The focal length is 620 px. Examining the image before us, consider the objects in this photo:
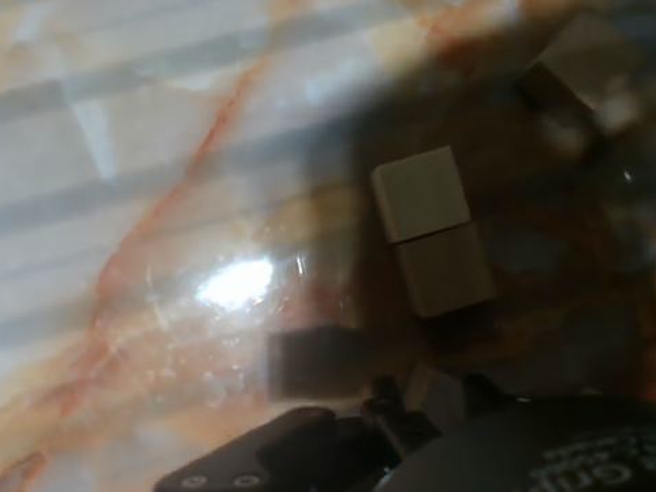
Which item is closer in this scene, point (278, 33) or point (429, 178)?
point (429, 178)

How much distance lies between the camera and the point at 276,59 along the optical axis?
26.3 cm

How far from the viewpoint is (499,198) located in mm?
265

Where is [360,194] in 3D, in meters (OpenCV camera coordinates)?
(0.014, -0.022, 0.263)

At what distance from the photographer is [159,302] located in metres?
0.259

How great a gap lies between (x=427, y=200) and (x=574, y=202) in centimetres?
7.5

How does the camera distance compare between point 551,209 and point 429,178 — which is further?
point 551,209

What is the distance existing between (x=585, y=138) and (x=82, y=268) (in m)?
0.220

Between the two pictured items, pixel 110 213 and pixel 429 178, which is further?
pixel 110 213

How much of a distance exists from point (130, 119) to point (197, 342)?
9.8cm

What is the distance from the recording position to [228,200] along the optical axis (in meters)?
0.261

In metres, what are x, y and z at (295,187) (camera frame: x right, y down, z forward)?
(-0.014, -0.025, 0.262)

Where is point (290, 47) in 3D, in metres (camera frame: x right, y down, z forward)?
(-0.016, -0.084, 0.263)

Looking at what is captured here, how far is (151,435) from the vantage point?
0.846 ft

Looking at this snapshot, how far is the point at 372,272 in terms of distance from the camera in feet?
0.861

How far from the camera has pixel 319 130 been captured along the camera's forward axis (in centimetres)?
26.3

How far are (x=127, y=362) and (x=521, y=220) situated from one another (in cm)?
17.7

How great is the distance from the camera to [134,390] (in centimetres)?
25.8

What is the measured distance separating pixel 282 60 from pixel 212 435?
0.160 metres

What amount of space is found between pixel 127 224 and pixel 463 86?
0.154m

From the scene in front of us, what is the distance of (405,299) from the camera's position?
26.3cm
